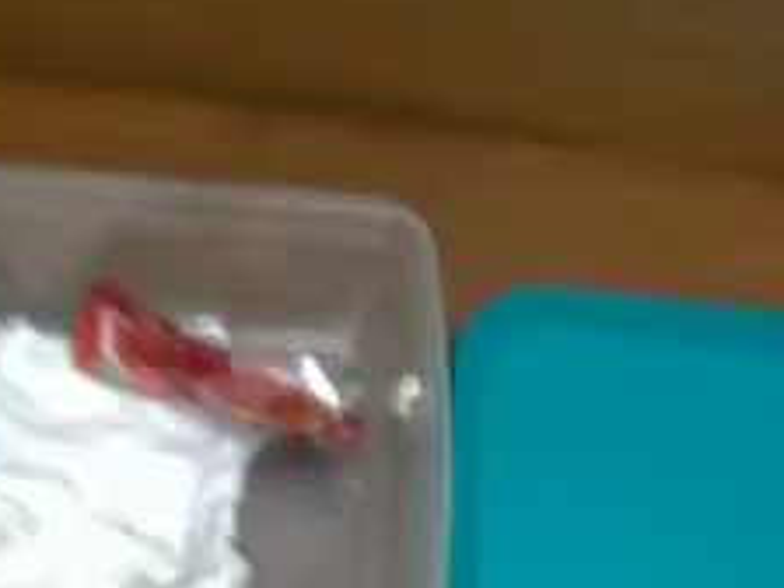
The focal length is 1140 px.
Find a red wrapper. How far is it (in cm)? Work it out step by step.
Pixel: (141, 351)
Edges: (80, 318), (309, 440)
Span in the image = √((309 − 80)² + (440 − 318)²) = 259 px
Actual span ≈ 11.4 cm
Distance = focal length × actual span / span in the image = 1140 × 11.4 / 259 = 50.2 cm
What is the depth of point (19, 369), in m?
0.495
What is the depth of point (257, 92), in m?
0.608
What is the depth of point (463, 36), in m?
0.556
